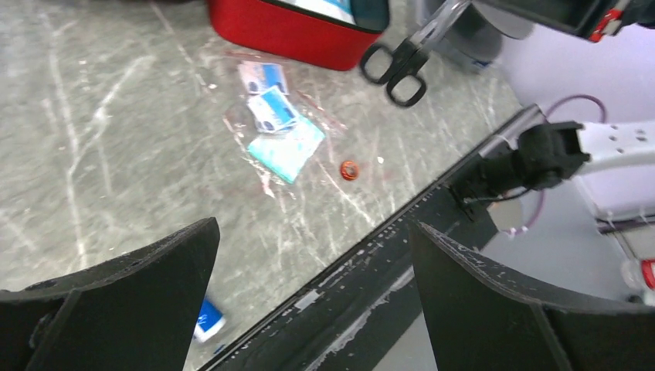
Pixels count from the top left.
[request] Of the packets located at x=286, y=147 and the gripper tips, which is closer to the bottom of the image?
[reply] the gripper tips
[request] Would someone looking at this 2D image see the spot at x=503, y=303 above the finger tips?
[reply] no
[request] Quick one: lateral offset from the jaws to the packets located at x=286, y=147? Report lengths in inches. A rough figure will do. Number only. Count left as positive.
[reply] 2
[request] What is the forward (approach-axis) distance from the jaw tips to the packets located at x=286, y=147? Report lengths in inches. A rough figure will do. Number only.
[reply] 8
